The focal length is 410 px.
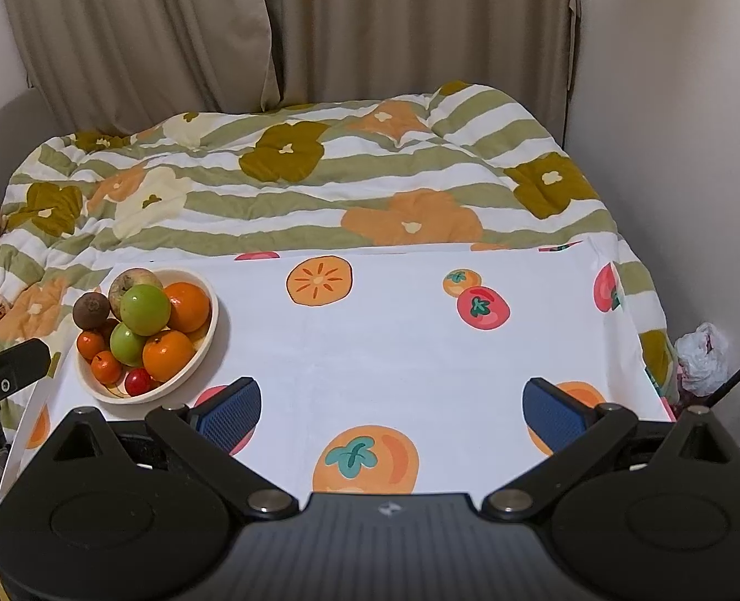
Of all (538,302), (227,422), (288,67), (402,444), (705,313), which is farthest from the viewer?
(288,67)

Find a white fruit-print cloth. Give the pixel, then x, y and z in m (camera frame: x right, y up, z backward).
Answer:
[393, 332], at (0.025, -0.034, -0.440)

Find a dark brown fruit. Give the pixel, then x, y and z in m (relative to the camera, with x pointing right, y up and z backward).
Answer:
(91, 310), at (-0.317, -0.014, -0.389)

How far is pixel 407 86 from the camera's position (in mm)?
1335

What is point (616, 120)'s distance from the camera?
0.979m

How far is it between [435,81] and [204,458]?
151.1 centimetres

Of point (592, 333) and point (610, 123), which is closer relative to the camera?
point (592, 333)

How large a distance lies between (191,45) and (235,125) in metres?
0.393

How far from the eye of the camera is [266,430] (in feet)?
1.217

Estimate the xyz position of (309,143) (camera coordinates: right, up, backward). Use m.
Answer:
(-0.164, 0.413, -1.026)

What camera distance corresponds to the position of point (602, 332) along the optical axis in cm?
40.5

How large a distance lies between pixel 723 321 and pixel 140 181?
1544 mm

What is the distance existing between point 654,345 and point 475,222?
0.431 m

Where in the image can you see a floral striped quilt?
(299, 182)

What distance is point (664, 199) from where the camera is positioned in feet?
2.692

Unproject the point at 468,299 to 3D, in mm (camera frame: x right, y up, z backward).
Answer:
(113, 1, -463)

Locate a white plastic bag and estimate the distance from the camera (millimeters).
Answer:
[705,355], 638 millimeters

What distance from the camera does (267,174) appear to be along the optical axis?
1022 millimetres

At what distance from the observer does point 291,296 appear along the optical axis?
0.487 meters

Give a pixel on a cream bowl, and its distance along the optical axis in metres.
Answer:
(202,346), 0.401 metres

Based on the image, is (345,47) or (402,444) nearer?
(402,444)

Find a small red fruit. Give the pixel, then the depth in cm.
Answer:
(137, 382), 37.8 cm

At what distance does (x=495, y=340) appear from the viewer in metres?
0.421
